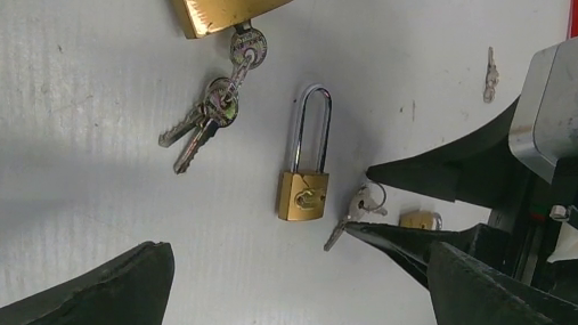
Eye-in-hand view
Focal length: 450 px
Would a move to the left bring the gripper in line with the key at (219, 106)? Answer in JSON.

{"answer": true}

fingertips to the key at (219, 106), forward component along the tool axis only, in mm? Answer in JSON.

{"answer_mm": 74}

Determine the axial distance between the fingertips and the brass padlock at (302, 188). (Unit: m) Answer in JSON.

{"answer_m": 0.074}

